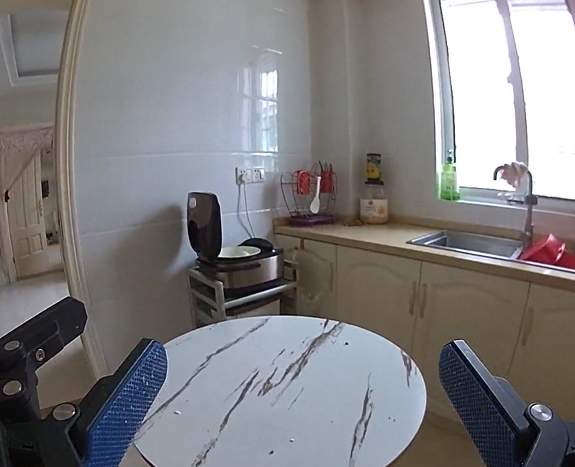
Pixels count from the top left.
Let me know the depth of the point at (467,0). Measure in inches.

46 in.

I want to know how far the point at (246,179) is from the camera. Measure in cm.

That's 143 cm.

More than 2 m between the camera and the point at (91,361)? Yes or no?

No.

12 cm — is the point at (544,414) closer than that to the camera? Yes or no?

Yes.

